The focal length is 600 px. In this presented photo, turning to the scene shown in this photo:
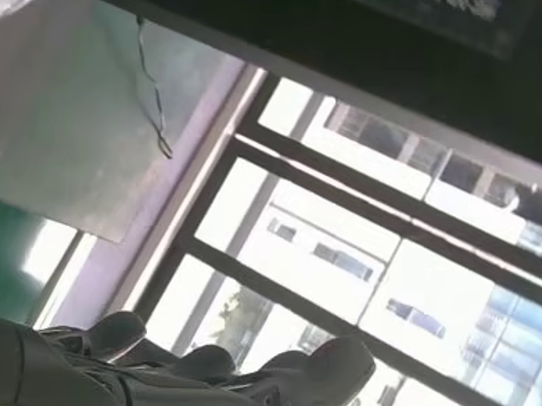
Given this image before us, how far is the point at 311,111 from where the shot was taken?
2661 millimetres

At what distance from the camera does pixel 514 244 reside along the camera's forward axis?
237.1cm

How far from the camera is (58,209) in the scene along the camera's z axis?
1.886 feet

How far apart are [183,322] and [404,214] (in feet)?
3.28

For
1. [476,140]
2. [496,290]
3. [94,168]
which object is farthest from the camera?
[496,290]

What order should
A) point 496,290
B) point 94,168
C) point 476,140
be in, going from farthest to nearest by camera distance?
point 496,290 > point 94,168 > point 476,140

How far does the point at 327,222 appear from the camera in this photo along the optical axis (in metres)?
2.50

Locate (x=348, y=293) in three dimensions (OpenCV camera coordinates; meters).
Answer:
(0.302, 0.358, 2.407)

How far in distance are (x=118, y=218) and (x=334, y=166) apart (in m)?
1.93

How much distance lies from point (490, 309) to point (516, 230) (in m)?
0.33

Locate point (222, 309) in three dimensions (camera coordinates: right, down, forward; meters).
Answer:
(-0.203, 0.439, 2.441)

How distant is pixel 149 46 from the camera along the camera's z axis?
59.6 centimetres

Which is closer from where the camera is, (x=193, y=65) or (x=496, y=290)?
(x=193, y=65)

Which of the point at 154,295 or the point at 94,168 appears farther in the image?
the point at 154,295

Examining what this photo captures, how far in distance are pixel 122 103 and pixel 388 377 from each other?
1.93 meters

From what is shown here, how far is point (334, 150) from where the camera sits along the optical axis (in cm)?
259.6

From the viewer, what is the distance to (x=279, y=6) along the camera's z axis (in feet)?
1.19

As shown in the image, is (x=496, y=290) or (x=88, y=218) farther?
(x=496, y=290)

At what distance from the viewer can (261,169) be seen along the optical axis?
2599mm

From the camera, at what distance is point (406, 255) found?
7.963ft

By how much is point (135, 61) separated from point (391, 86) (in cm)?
32.6

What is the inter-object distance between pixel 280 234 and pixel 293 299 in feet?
0.91

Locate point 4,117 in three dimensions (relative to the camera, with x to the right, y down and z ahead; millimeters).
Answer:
(-186, -60, 401)
